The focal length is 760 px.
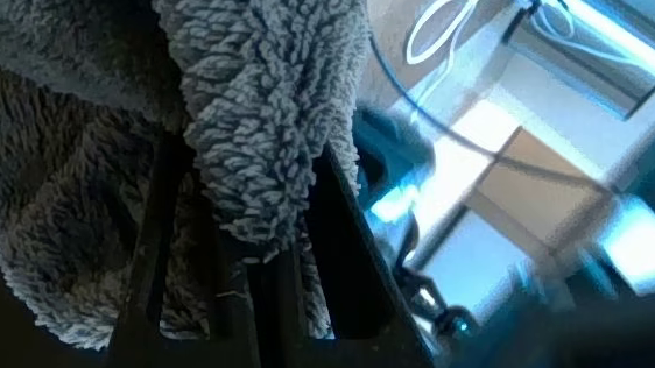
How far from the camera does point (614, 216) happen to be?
511 millimetres

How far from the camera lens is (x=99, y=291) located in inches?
5.03

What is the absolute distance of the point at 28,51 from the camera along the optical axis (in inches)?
4.24

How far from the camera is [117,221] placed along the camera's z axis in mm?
126

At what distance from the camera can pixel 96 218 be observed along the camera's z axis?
12.5 centimetres
